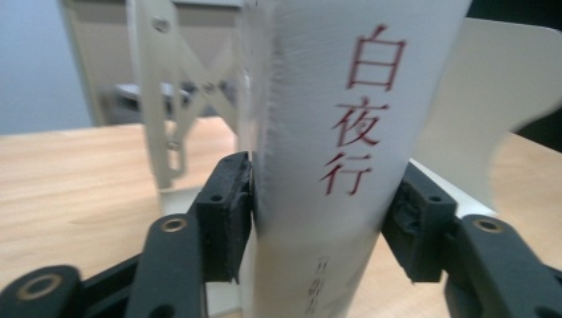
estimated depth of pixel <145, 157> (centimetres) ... 33
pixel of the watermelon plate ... Not in view.
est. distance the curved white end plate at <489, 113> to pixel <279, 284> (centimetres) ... 29
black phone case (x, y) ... Not in the image.
